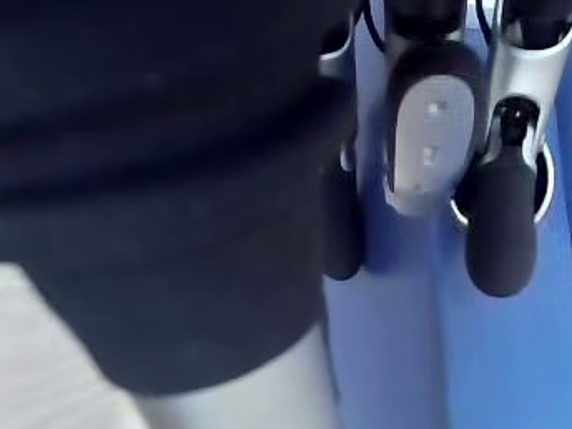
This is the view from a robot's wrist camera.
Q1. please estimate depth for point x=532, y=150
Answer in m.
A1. 0.107 m

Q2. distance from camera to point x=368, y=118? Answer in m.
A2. 0.142 m

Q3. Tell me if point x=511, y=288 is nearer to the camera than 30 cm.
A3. Yes

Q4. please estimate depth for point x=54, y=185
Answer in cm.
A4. 5.0 cm

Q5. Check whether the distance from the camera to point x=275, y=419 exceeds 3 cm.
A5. Yes

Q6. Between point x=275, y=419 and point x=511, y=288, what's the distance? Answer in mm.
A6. 71 mm

